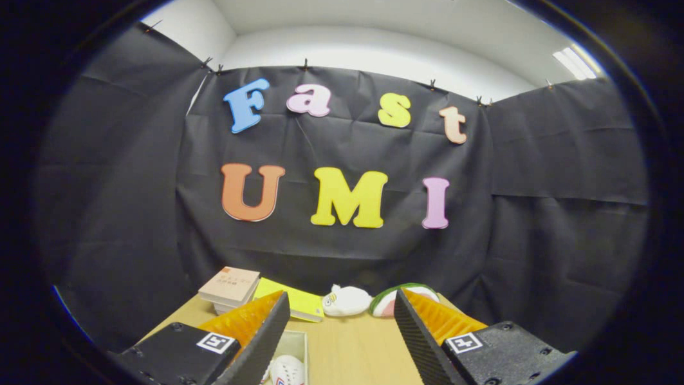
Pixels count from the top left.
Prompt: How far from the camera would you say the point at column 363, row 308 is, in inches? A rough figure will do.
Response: 25 in.

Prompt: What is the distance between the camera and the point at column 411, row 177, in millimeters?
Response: 949 mm.

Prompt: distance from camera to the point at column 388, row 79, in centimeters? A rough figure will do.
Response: 93 cm.

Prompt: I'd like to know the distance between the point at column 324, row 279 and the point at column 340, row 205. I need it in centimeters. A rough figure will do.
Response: 40 cm.

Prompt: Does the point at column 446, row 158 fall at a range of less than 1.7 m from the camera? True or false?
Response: True.

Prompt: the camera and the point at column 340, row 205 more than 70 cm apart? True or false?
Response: True.

